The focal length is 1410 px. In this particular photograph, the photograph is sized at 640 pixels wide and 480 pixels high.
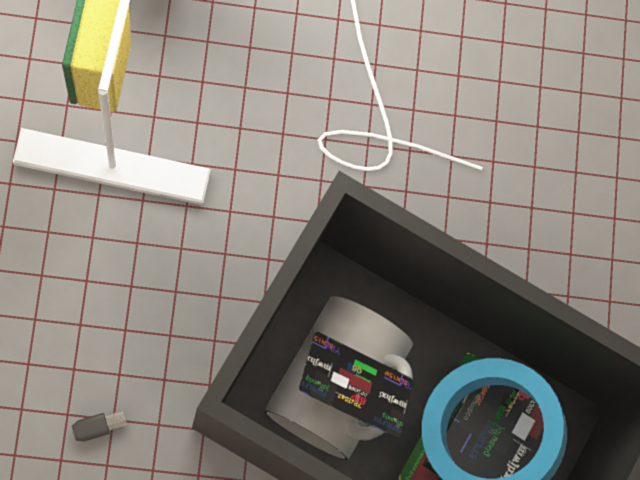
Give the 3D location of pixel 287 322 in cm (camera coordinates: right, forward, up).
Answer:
(-2.7, 116.2, -6.8)

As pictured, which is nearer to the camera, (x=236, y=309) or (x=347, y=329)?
(x=347, y=329)

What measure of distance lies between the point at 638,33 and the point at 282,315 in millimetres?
411

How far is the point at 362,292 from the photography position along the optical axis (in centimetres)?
117.5

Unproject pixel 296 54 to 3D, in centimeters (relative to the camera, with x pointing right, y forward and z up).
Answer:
(-2.0, 121.6, 16.0)

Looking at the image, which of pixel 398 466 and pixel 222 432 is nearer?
pixel 222 432

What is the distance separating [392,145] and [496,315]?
0.193m

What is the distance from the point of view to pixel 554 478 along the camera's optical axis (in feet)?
3.803

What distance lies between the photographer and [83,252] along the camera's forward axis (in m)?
1.159

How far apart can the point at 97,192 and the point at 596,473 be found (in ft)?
1.520

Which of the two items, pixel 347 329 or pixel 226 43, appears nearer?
pixel 347 329

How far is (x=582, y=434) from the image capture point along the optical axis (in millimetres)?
1170

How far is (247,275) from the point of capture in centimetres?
117.0

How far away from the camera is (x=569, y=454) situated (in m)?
1.165

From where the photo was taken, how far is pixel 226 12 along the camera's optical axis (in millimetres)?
1217

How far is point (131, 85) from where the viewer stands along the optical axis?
1.194 meters

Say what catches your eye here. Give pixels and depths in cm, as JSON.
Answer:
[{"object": "plug", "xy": [97, 426], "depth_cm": 111.8}, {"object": "sponge", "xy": [94, 53], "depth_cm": 99.2}]

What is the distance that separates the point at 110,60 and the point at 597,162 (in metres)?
0.464
